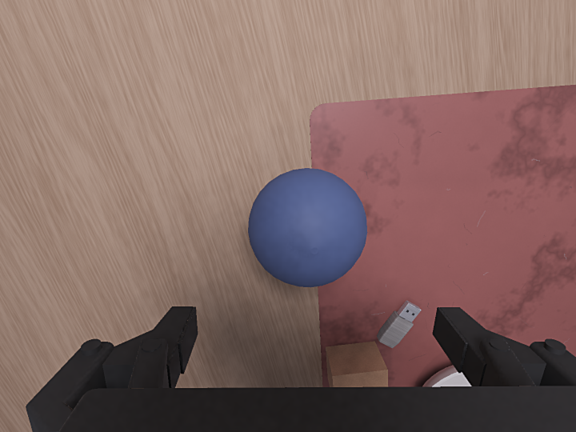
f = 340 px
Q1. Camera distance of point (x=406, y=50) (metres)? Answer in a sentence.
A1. Seen from the camera, point (x=406, y=50) lies at a depth of 0.197 m.

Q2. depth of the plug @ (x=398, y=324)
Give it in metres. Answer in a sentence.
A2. The camera sees the plug @ (x=398, y=324) at a depth of 0.244 m.

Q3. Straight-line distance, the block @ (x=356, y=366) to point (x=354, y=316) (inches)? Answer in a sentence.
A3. The distance from the block @ (x=356, y=366) to point (x=354, y=316) is 1.3 in.

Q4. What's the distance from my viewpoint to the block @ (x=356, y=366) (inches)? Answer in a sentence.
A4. From the viewpoint of this photo, the block @ (x=356, y=366) is 9.3 in away.

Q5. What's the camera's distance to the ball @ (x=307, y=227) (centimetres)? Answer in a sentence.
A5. The ball @ (x=307, y=227) appears at a camera distance of 15.8 cm.

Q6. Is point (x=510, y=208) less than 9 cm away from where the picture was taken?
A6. No.

